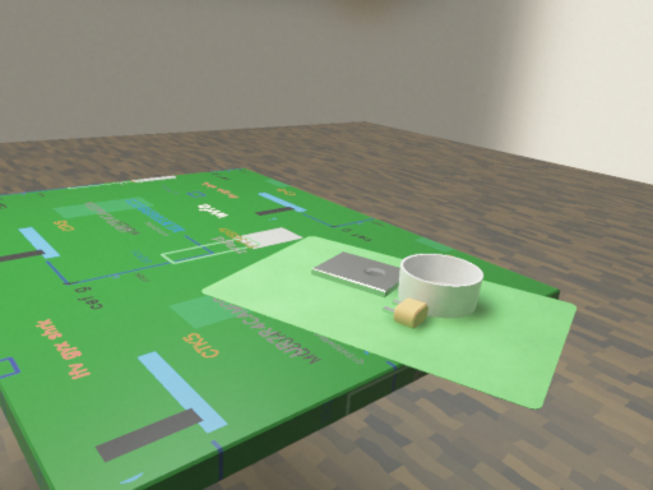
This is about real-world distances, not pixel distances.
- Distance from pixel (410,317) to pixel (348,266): 6.0 inches
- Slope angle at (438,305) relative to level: 87 deg
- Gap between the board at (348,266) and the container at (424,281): 0.2 inches
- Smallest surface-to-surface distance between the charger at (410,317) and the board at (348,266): 1.1 inches
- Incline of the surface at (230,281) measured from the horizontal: 1 deg
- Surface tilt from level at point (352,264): 0 deg
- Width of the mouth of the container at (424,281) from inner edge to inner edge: 3.4 inches
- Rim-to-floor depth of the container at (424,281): 1.3 inches
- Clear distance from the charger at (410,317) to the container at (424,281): 0.2 inches
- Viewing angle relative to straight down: 69 deg
